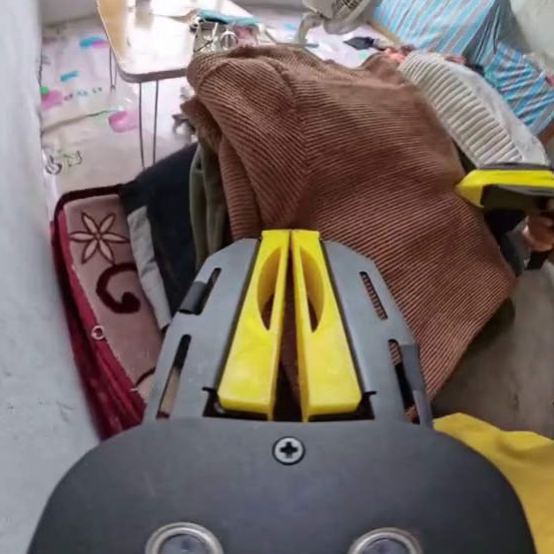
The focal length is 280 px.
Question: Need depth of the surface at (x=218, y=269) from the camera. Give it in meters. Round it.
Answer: 0.10 meters

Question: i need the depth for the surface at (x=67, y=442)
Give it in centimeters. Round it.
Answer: 24 centimeters

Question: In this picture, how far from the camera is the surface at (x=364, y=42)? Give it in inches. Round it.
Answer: 63 inches

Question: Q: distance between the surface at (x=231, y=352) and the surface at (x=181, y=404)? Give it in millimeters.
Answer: 19 millimeters

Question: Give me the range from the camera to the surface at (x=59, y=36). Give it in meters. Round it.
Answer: 0.95 meters

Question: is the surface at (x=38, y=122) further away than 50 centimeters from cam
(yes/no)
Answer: yes

